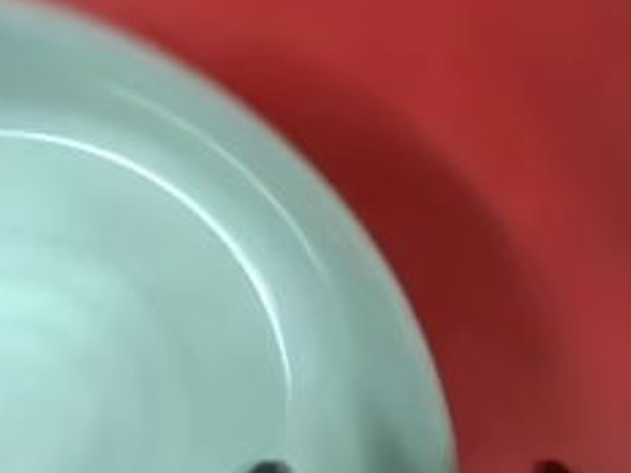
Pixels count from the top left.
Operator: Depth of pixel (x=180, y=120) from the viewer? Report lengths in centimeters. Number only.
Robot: 12.3
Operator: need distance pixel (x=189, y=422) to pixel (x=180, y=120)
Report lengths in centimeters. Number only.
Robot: 4.5
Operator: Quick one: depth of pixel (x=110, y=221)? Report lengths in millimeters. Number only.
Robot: 127
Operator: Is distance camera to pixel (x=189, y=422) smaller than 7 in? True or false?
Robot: True
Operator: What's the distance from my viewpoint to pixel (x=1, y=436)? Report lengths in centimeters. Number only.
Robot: 13.5
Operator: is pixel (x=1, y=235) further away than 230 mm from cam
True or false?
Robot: False
